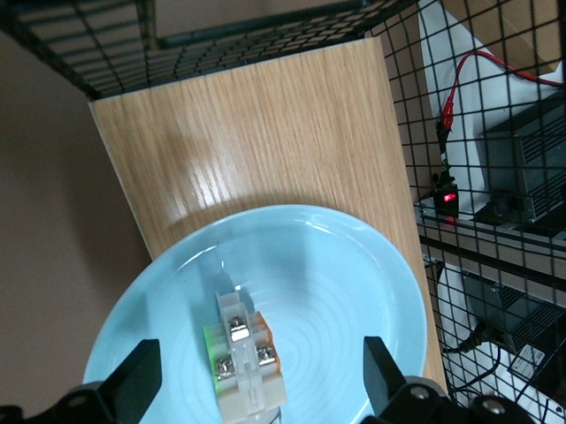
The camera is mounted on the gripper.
**Question:** what's the in-plane offset to the tray at <336, 291> from the tool tip's line
**Answer:** Right by 1.6 inches, up by 0.5 inches.

**Question:** To aim at the plate at <354, 282>, where should the TCP go, across and up or down?
**Answer:** Right by 2.0 inches, up by 0.8 inches.

**Question:** distance from fingertips to the button at <243, 353>?
**Answer:** Approx. 0.5 inches.

**Question:** Robot, how far forward along the gripper's pointing direction is the plate at <354, 282> from your fingertips?
**Answer:** Approx. 1.6 inches.

**Question:** How far must you still advance to be level with the tray at <336, 291>?
**Answer:** Approx. 1.6 inches.

